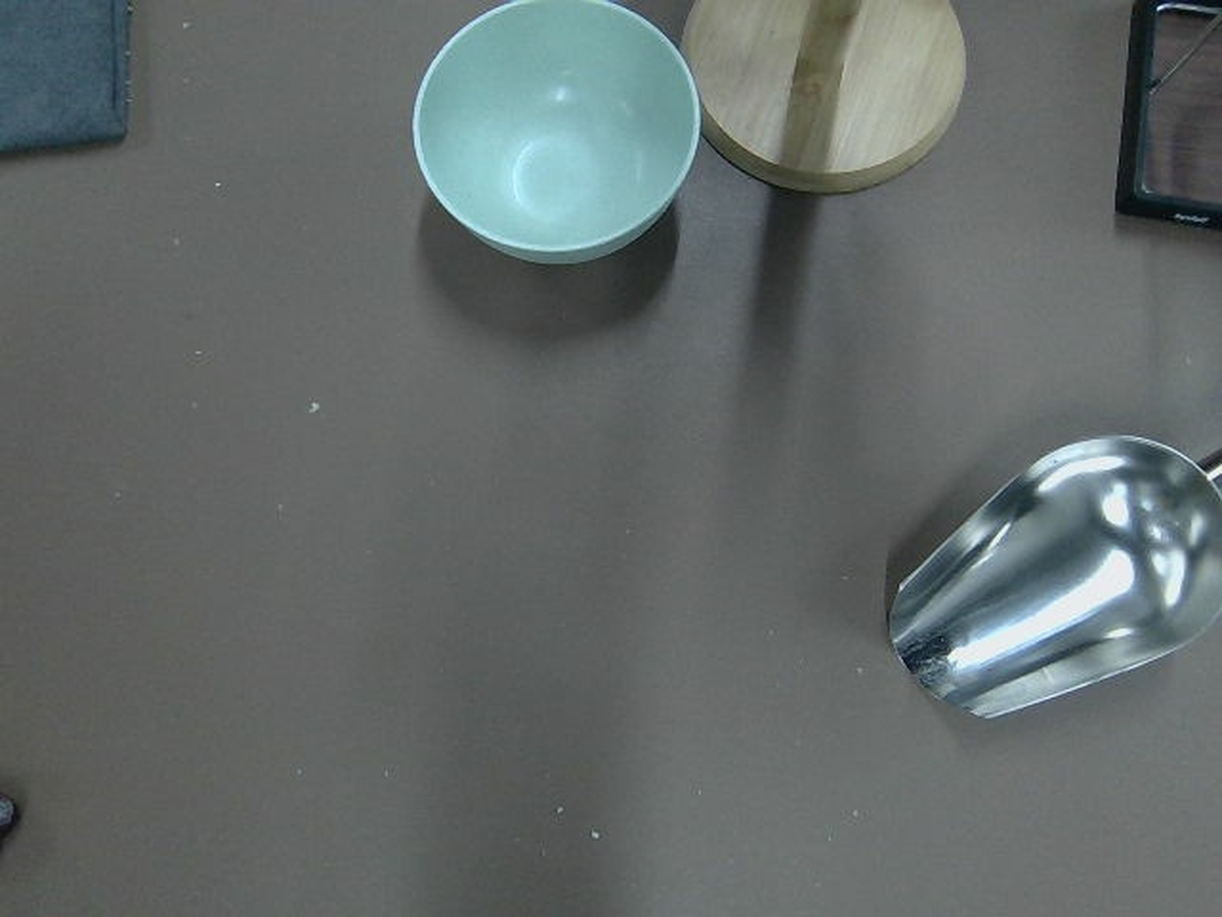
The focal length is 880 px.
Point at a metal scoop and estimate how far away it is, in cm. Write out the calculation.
Location: (1083, 574)
Edges: (1028, 471), (1105, 676)
Size in pixels = sqrt((1105 - 1028)^2 + (676 - 471)^2) = 219 px
True size ≈ 9.4 cm
Distance = focal length * true size / size in pixels = 880 * 9.4 / 219 = 37.8 cm
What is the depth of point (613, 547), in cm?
42.8
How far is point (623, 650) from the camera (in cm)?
41.8
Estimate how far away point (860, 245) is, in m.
0.456
